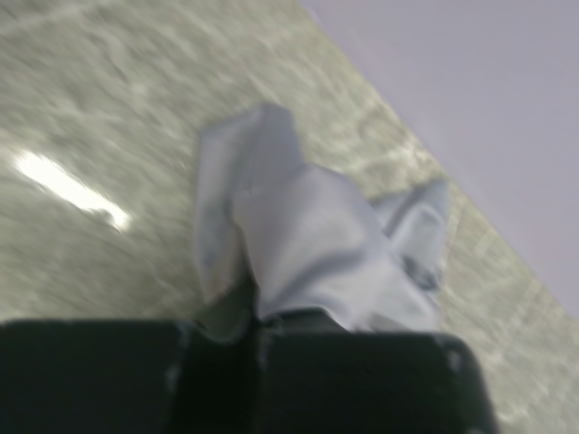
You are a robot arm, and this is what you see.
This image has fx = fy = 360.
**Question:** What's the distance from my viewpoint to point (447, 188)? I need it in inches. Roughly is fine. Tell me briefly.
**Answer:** Approximately 18 in.

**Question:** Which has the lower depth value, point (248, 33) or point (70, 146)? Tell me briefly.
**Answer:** Point (70, 146), it seems.

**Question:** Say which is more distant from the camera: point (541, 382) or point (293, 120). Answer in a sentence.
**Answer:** Point (541, 382), it's more distant.

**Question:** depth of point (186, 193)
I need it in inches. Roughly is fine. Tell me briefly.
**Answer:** 12 in from the camera.

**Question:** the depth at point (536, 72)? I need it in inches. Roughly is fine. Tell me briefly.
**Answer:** Depth: 12 in.

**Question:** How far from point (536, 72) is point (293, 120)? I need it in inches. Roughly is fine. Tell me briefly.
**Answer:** Straight line: 9 in.

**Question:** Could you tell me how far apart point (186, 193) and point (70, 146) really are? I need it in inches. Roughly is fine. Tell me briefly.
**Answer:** Looks like 4 in.

